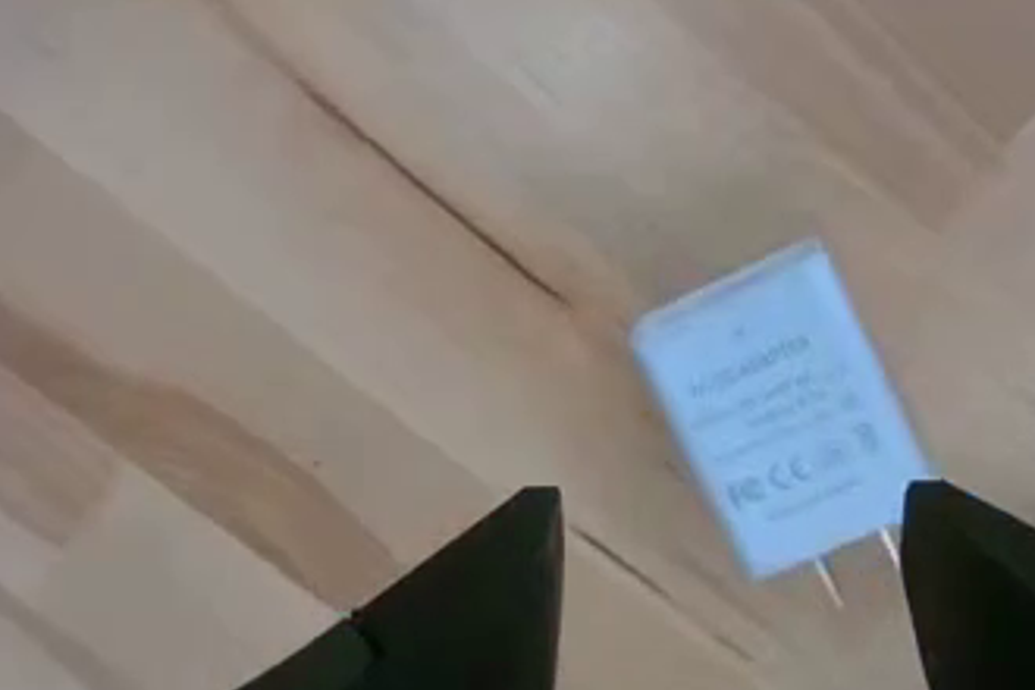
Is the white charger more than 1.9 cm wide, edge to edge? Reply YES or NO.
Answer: YES
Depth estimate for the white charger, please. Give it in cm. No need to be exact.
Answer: 17
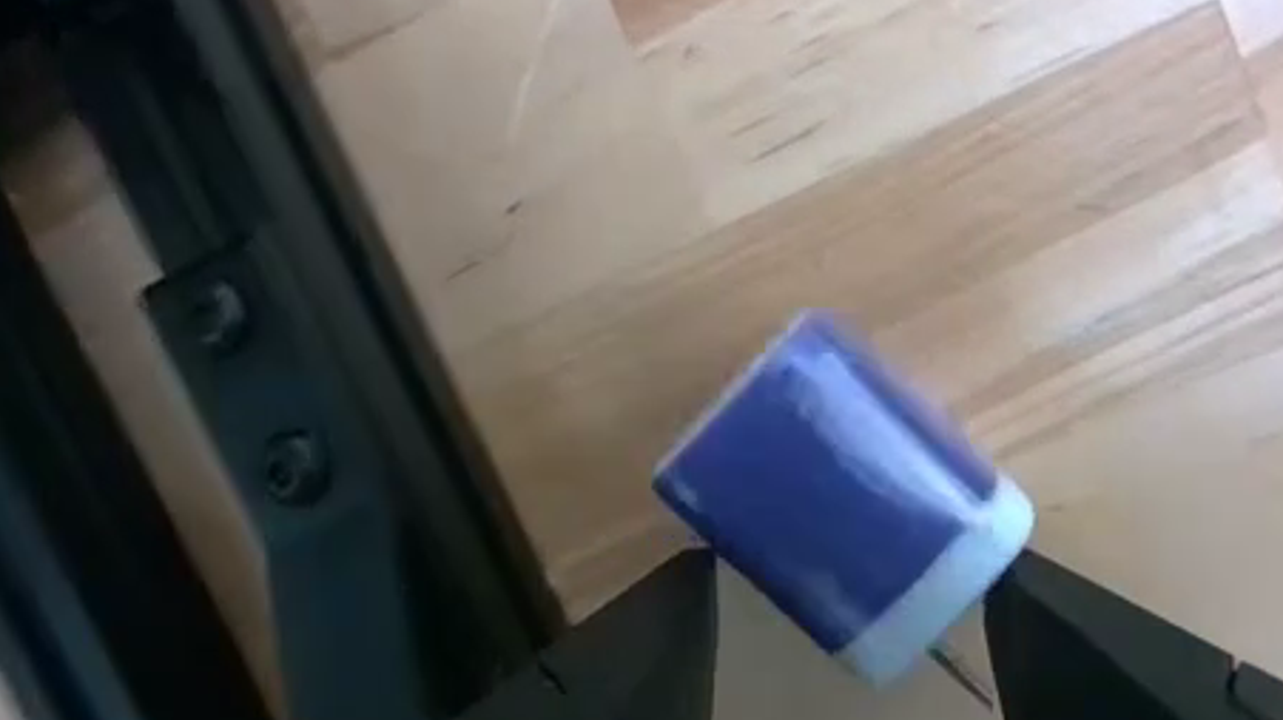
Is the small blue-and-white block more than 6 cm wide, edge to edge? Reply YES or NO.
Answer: NO
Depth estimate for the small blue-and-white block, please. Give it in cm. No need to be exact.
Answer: 9
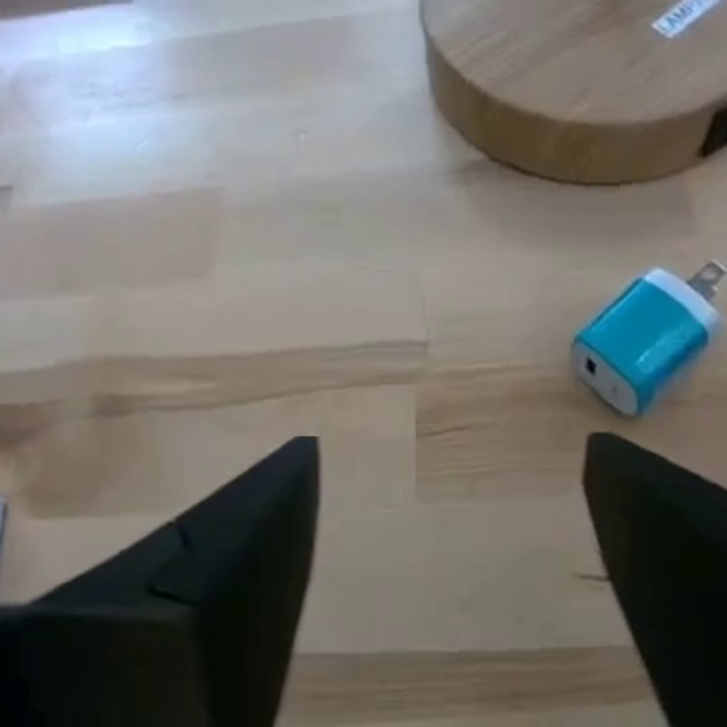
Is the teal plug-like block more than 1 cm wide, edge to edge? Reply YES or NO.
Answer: YES
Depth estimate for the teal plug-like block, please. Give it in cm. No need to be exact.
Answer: 19
